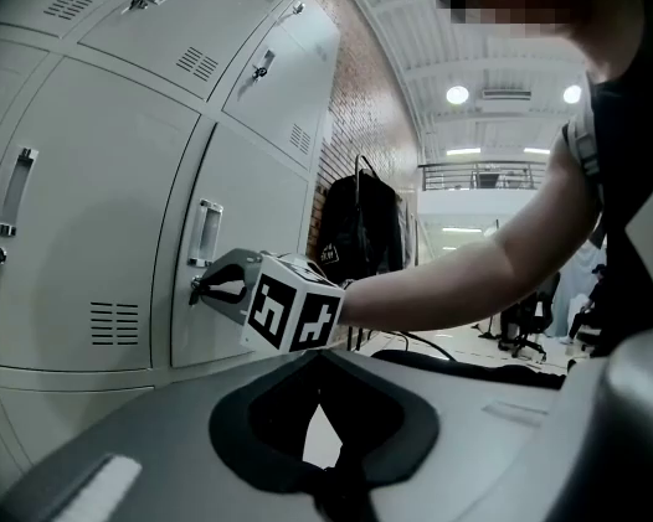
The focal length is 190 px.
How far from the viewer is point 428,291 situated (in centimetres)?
21.9

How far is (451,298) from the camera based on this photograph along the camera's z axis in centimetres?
20.8

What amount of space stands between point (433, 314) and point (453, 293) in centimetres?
3.7

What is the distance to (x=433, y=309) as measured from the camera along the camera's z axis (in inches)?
8.53

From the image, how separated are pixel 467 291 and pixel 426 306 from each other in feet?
0.185

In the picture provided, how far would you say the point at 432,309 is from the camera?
0.217 meters

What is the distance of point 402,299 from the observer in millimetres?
228

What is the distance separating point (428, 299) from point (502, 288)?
102 millimetres

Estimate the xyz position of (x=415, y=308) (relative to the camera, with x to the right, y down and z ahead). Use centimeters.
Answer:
(11.4, 6.1, 22.3)

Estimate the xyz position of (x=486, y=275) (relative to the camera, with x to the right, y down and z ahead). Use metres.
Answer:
(0.202, 0.018, 0.194)

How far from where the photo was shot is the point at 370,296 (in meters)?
0.241

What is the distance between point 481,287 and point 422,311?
0.270ft

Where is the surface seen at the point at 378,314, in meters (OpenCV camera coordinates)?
(0.068, 0.071, 0.237)

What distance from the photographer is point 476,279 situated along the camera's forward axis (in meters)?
0.198

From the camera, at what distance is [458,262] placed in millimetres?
218

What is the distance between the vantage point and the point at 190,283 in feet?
0.816
